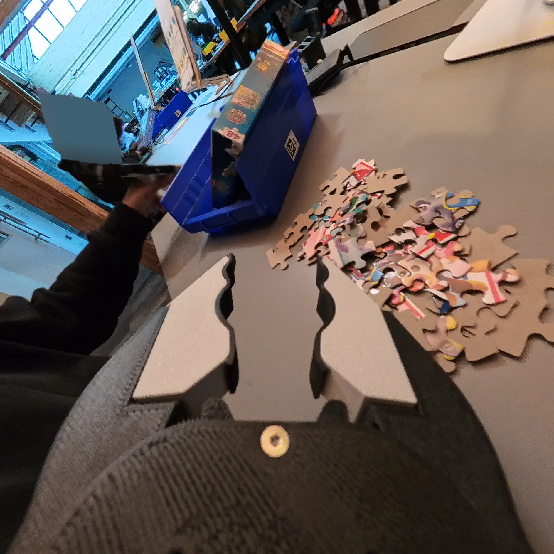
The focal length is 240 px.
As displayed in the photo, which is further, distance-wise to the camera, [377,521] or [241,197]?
[241,197]

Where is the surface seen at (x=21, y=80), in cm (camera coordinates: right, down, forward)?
(-495.7, -380.5, 459.3)

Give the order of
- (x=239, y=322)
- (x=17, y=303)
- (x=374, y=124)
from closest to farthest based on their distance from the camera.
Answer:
(x=239, y=322) < (x=374, y=124) < (x=17, y=303)

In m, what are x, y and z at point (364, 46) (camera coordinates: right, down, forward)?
(0.179, -0.472, 0.488)

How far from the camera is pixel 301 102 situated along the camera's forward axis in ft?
1.357

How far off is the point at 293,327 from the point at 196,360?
0.183m

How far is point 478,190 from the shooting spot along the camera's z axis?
0.205m

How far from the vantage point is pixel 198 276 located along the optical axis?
422 millimetres

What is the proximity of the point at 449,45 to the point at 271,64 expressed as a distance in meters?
0.245

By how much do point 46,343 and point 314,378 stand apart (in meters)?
0.476

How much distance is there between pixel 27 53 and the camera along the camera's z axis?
441.5cm

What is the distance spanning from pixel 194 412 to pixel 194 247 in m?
0.465

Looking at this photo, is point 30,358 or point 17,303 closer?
point 30,358

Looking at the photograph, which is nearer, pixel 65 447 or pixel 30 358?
pixel 65 447

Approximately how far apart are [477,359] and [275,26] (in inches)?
143.73

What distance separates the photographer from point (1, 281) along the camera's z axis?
312.7cm

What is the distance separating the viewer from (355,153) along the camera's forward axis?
0.330 metres

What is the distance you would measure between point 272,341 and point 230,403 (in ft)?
0.252

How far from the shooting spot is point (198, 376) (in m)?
0.067

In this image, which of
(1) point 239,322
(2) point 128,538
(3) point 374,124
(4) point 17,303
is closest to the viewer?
(2) point 128,538

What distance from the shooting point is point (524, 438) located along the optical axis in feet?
0.409

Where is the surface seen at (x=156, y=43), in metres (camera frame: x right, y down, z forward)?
(-2.454, -4.723, 4.802)

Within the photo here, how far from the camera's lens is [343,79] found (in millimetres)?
469
